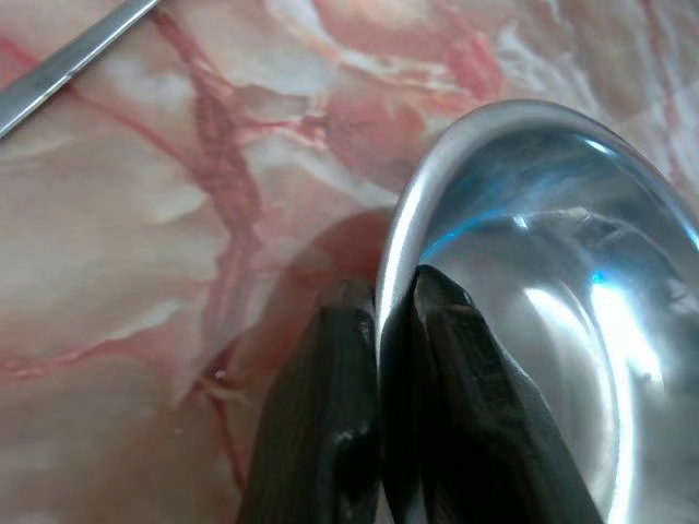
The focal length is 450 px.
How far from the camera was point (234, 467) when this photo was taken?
0.353 feet

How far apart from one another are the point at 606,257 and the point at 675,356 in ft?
0.153

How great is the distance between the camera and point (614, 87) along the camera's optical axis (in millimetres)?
292

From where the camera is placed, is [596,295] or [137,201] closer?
[137,201]

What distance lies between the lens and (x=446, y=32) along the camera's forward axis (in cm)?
21.0

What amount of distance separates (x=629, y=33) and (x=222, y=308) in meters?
0.377

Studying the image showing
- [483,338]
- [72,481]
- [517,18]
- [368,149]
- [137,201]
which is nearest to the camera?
[483,338]

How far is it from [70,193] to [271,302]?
0.056m

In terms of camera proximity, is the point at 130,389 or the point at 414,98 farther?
the point at 414,98

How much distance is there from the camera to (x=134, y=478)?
0.316 feet

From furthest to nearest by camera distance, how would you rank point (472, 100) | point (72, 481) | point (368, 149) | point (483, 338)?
1. point (472, 100)
2. point (368, 149)
3. point (72, 481)
4. point (483, 338)

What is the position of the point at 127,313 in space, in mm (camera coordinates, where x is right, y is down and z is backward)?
(-54, 12, -105)

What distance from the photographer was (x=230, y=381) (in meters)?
0.112

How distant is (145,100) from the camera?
0.405 ft

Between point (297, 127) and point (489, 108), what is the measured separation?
6.2 centimetres

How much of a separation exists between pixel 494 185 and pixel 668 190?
68 millimetres

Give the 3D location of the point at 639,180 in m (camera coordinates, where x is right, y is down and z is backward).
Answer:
(0.100, -0.030, -0.155)

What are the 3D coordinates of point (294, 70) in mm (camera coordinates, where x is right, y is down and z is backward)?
(-21, -68, -155)

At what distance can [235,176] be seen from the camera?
0.429 ft

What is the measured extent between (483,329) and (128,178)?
0.096 m

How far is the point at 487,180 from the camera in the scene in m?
0.145

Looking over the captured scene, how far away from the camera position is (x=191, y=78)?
13.3 centimetres
